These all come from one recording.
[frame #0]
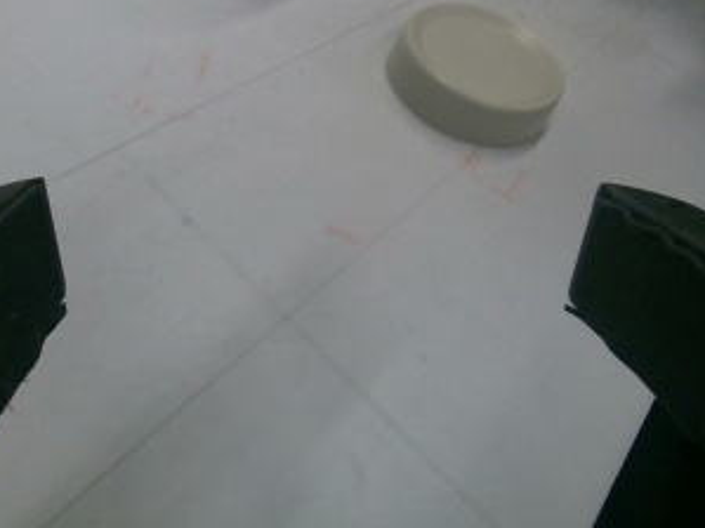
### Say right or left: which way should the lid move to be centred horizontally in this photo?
left

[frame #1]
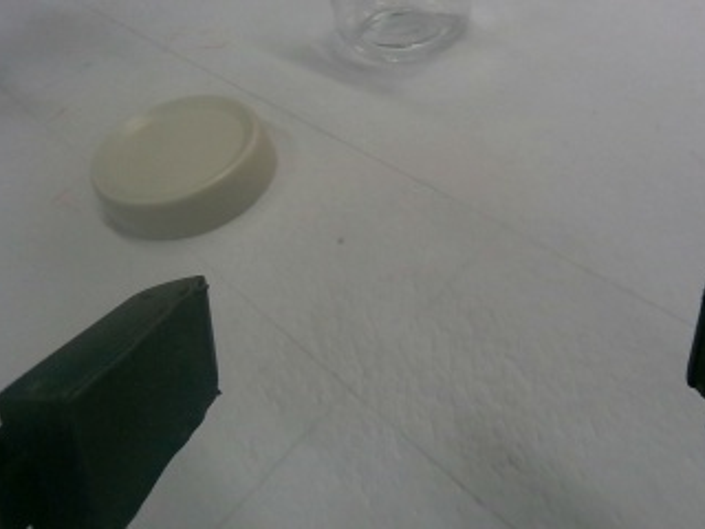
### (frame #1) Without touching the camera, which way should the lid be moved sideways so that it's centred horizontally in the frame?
right

